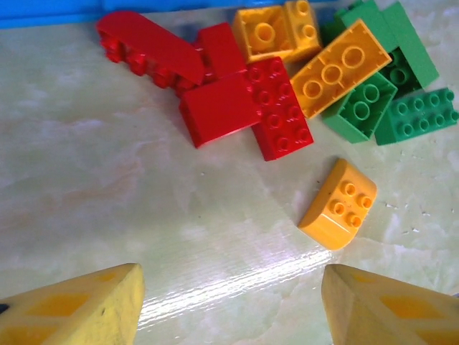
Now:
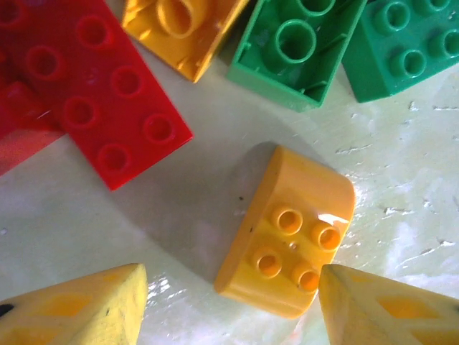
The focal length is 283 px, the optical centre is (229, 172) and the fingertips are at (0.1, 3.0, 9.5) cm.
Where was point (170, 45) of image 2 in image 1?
[302, 100]
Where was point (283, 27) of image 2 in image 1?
[357, 103]
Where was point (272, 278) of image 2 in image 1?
[340, 216]
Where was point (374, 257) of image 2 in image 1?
[378, 230]
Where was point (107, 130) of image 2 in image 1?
[283, 131]
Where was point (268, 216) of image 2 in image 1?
[340, 186]
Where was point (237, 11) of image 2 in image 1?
[343, 93]
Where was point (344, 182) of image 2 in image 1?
[372, 181]
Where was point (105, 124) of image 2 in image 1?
[282, 128]
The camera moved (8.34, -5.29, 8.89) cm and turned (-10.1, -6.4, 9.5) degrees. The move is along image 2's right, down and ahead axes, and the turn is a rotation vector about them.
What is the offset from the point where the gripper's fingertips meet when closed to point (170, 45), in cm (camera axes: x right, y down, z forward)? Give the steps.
In image 1: (302, 100)
Lens distortion: small
Corrected for the turn = (302, 100) rotated by (10.1, 6.4, -9.5) degrees = (324, 25)
Shift in x = 324 - 170 = 154 px
Pixels from centre = 324 - 229 = 95 px
Depth = (focal length * move right - pixels from centre * move ahead) / shift = (283 * 8.34 - 95 * 8.89) / 154 = (2360.22 - 844.55) / 154 = 1515.67 / 154 = 9.8 cm
Right of the camera = (x - centre x) * depth / focal length = (170 - 229) * 9.8 / 283 = -2.0 cm
Down from the camera = (y - centre y) * depth / focal length = (45 - 172) * 9.8 / 283 = -4.4 cm
Offset = (right, down, depth) - fingertips = (-2.0, -4.4, 9.8) - (0.1, 3.0, 9.5) = (-2.1, -7.4, 0.3) cm
Would closing now pinch that exact spot? no
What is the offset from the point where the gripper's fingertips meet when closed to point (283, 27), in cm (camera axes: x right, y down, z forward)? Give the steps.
In image 1: (357, 103)
Lens distortion: small
Corrected for the turn = (357, 103) rotated by (10.1, 6.4, -9.5) degrees = (388, 15)
Shift in x = 388 - 283 = 105 px
Pixels from centre = 388 - 229 = 159 px
Depth = (focal length * move right - pixels from centre * move ahead) / shift = (283 * 8.34 - 159 * 8.89) / 105 = (2360.22 - 1413.51) / 105 = 946.71 / 105 = 9.0 cm
Right of the camera = (x - centre x) * depth / focal length = (283 - 229) * 9.0 / 283 = 1.7 cm
Down from the camera = (y - centre y) * depth / focal length = (27 - 172) * 9.0 / 283 = -4.6 cm
Offset = (right, down, depth) - fingertips = (1.7, -4.6, 9.0) - (0.1, 3.0, 9.5) = (1.6, -7.6, -0.5) cm
Would closing now pinch that exact spot? no
